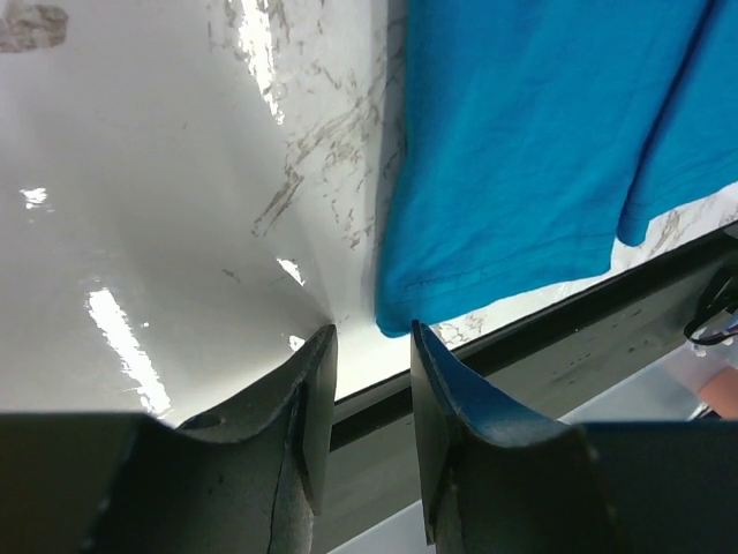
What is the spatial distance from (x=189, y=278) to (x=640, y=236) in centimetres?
17.9

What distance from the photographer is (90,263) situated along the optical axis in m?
0.095

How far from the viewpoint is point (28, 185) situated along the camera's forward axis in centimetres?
8.1

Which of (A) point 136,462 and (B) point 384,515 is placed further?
(B) point 384,515

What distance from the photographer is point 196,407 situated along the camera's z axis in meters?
0.141

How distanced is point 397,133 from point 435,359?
0.057 metres

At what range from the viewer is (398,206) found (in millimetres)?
126

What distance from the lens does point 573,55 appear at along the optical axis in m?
0.122

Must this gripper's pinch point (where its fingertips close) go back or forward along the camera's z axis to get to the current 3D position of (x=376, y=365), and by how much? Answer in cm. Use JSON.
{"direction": "forward", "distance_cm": 2.8}

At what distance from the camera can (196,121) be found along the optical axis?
0.088 meters

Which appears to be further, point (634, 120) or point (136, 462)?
point (634, 120)

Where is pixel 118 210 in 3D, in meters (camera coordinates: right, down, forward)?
(-0.052, -0.014, 0.092)

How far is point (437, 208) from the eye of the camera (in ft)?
0.430

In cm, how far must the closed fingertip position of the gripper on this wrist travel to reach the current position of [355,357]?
2.1

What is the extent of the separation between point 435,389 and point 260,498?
0.045 m

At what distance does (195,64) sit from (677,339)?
0.427m

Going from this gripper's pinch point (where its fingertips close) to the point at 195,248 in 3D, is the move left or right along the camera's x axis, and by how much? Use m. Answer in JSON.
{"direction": "left", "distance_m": 0.041}

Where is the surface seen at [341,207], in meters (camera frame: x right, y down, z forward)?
(-0.009, -0.019, 0.120)

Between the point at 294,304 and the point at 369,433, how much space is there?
101 millimetres

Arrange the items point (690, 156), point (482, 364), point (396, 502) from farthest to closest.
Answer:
point (396, 502)
point (482, 364)
point (690, 156)

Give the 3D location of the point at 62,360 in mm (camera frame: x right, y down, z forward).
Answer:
(-75, 19, 107)

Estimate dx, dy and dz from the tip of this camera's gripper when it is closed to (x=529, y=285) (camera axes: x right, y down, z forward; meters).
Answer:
(0.063, -0.016, 0.030)

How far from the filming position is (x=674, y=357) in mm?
421

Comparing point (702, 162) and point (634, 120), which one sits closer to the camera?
point (634, 120)

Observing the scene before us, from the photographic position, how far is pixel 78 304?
0.100 meters

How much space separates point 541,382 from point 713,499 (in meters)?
0.268

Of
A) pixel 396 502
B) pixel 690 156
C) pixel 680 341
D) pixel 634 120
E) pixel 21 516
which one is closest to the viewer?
pixel 21 516
